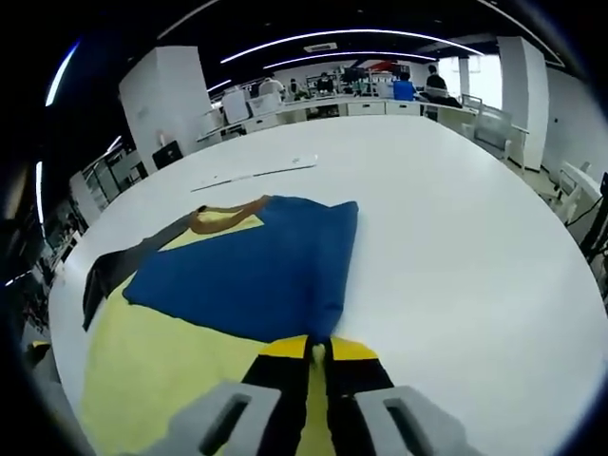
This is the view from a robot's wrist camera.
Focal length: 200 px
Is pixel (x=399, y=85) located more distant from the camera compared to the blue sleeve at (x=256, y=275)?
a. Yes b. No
a.
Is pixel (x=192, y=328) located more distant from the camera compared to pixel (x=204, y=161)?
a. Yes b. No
b.
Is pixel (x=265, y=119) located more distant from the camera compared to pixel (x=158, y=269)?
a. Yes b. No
a.
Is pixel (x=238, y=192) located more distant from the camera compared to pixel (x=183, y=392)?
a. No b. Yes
b.
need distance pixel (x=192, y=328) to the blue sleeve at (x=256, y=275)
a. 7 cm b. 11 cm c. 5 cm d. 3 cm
a.
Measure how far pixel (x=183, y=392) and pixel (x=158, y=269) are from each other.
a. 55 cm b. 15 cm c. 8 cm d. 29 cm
b.
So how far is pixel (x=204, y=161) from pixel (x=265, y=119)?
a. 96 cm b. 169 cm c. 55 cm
b.
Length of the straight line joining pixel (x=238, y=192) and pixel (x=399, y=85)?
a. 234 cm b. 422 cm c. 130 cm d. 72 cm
a.
